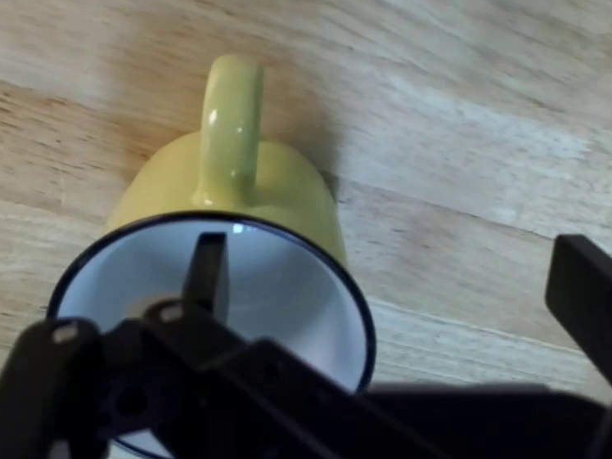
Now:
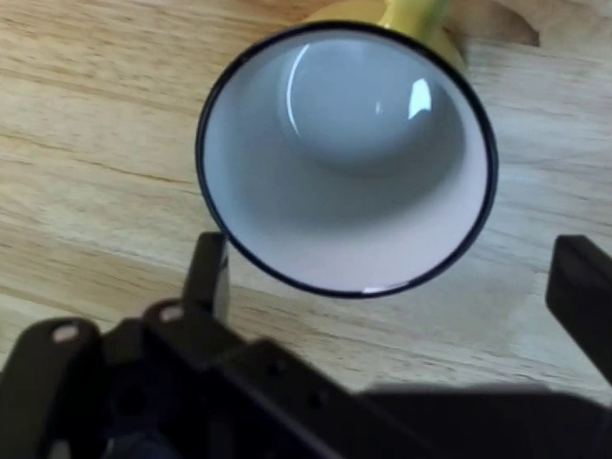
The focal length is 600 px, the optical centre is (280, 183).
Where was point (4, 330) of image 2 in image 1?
out of view
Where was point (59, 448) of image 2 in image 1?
on the gripper
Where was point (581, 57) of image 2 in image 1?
hidden
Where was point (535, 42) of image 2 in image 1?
hidden
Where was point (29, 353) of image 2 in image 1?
on the gripper
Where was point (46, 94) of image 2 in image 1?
out of view
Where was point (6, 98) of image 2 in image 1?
out of view
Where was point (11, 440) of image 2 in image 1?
on the gripper
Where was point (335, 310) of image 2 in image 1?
out of view
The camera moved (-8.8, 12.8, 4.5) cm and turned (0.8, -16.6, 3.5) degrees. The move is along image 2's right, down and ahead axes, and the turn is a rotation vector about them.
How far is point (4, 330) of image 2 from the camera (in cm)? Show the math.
Same point in image 1: out of view, so can't triangulate
Depth ≈ 39.1 cm
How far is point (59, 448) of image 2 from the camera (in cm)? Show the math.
Same point in image 1: it moves with the camera, so can't triangulate
Depth ≈ 8.3 cm
